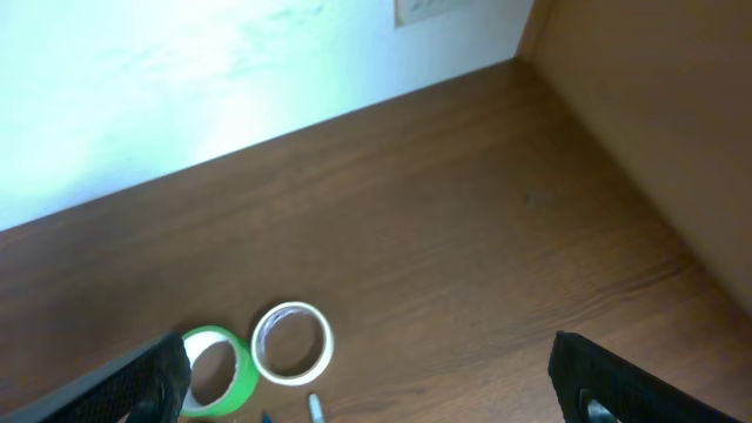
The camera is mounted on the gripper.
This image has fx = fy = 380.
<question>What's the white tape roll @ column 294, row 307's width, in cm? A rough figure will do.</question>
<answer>Approx. 9cm</answer>
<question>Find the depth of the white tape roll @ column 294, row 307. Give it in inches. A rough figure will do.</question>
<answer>Approx. 18in</answer>
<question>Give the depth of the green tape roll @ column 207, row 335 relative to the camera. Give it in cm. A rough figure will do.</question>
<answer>Approx. 43cm</answer>
